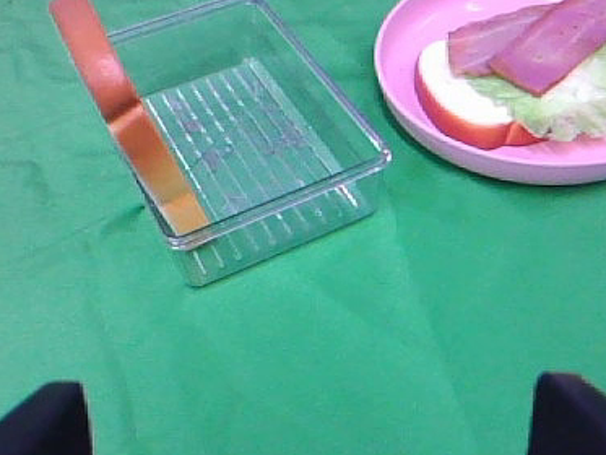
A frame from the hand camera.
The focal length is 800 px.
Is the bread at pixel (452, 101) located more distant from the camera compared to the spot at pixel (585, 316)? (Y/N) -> Y
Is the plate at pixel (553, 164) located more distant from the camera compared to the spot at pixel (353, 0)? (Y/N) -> N
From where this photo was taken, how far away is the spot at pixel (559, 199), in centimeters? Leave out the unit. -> 47
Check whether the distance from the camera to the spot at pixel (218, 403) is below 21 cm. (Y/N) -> N
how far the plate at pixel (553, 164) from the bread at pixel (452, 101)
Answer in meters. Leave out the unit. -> 0.08
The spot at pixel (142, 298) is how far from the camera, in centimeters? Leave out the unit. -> 44
